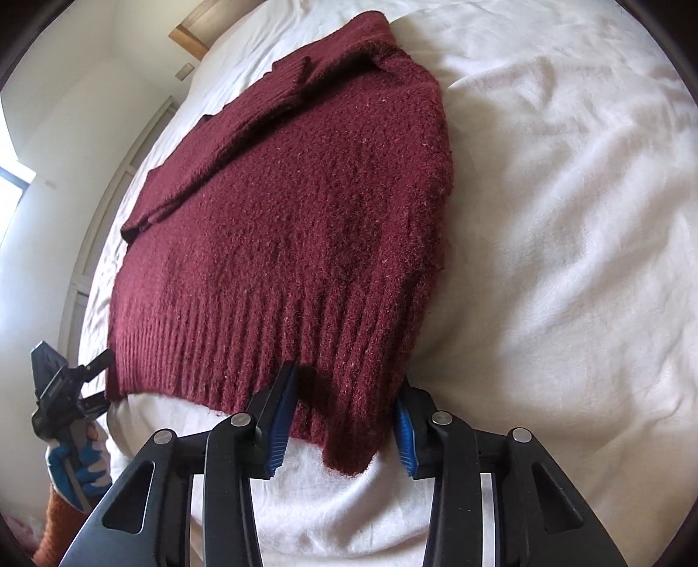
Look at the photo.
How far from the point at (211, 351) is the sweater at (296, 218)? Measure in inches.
3.9 inches.
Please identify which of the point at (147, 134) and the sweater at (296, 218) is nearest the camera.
The sweater at (296, 218).
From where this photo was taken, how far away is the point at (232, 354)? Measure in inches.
5.7 inches.
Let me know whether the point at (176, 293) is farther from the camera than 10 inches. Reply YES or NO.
NO.
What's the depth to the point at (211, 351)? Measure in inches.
6.1 inches.
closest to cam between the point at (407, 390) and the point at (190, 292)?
The point at (407, 390).
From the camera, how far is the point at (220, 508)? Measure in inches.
1.6 inches.
